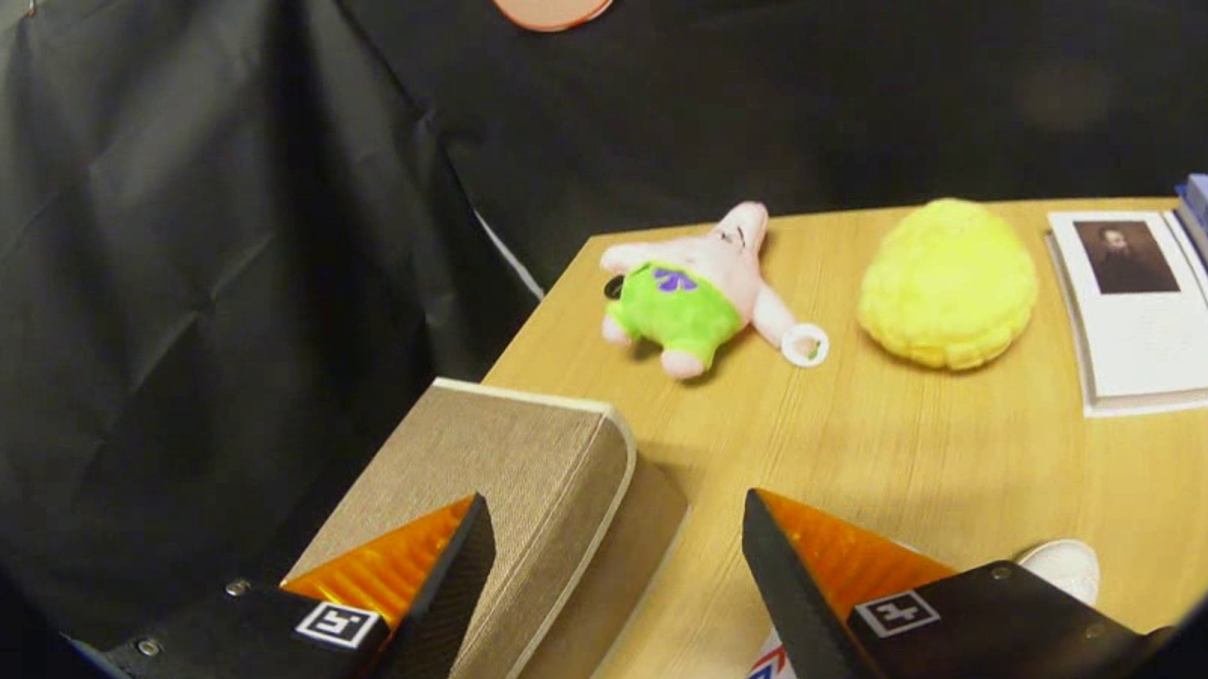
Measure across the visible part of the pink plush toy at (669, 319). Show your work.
Actual span ≈ 19.0 cm
Edge pixels: (608, 340), (770, 286)
Span in the image = √((770 - 608)² + (340 - 286)²) = 171 px
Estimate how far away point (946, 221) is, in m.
0.377
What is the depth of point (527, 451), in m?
0.289
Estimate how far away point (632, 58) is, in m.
0.731
